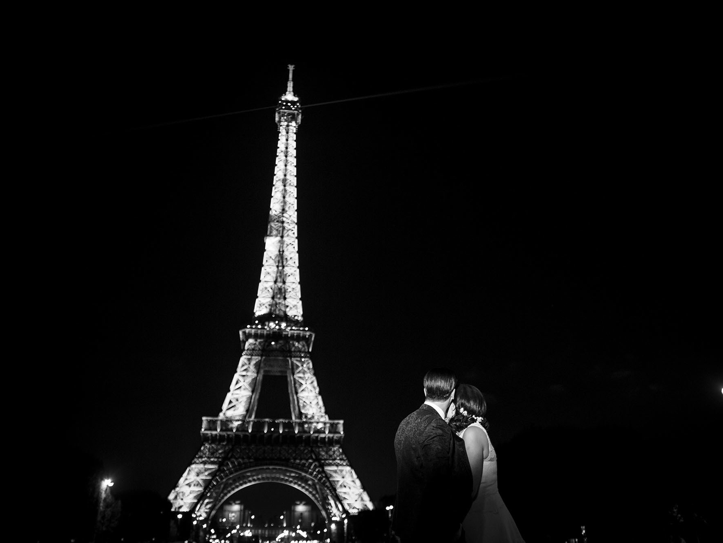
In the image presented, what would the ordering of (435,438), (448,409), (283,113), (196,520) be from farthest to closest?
(283,113) > (196,520) > (448,409) > (435,438)

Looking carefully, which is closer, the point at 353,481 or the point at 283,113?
the point at 353,481

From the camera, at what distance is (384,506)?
254 ft

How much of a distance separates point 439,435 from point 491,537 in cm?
155

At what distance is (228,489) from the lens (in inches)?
1994

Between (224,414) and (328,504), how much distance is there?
10624 mm

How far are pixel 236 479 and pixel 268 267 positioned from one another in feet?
50.5

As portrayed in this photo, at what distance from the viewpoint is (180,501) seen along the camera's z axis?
43.6 m

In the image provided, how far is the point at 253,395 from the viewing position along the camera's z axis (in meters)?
49.4

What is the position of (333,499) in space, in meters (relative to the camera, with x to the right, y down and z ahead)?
(-1.83, 14.83, 46.32)

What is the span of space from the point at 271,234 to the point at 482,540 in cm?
4749

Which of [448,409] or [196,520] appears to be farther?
[196,520]

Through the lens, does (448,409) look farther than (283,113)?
No

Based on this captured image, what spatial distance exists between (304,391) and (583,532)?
1992 centimetres

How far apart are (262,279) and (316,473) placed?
1399 centimetres

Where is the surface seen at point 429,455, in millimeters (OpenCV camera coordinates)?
(504, 1360, 5263)

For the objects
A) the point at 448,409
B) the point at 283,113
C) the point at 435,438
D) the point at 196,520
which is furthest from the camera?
the point at 283,113

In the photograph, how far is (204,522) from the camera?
160 feet

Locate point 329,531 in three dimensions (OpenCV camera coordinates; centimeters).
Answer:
(-290, 2346, 6420)

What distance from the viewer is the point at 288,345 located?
49.7 m

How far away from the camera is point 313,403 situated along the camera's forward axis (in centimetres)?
4858

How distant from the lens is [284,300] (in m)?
51.4

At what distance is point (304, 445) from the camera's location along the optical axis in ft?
158
